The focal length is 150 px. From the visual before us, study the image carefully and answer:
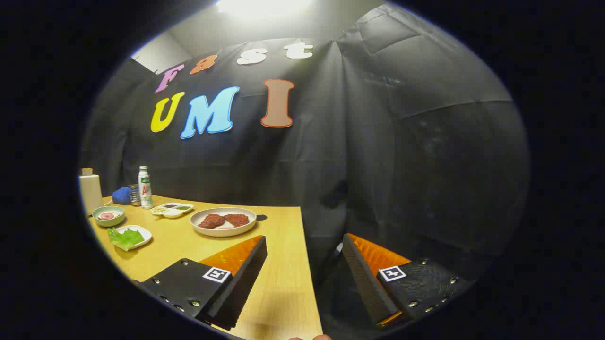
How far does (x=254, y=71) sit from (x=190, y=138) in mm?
557

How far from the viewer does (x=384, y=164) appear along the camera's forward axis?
0.586 metres

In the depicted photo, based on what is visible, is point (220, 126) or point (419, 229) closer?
point (419, 229)

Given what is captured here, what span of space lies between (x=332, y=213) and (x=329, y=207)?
0.128 feet

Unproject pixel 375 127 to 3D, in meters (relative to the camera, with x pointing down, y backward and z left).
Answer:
(-0.238, -0.582, -0.292)

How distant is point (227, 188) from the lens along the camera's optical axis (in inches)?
26.76

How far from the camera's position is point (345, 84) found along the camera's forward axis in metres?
0.561

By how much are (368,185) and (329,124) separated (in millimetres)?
353

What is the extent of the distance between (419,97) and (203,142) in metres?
1.072

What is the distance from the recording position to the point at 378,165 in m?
0.593

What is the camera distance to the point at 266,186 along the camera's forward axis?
2.240ft

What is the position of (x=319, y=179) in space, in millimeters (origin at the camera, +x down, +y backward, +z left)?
(18, -681, -57)

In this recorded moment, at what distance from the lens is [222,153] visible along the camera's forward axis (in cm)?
66.9

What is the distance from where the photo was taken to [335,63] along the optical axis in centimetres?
55.7

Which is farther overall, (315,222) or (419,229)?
(315,222)

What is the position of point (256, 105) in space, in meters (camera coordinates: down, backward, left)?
(-0.395, -0.650, 0.244)

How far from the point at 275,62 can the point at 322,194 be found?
86.2 cm

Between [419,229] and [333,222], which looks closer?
[419,229]

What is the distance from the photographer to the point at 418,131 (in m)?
0.512

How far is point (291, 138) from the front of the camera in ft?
2.218

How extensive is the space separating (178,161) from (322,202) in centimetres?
84.4
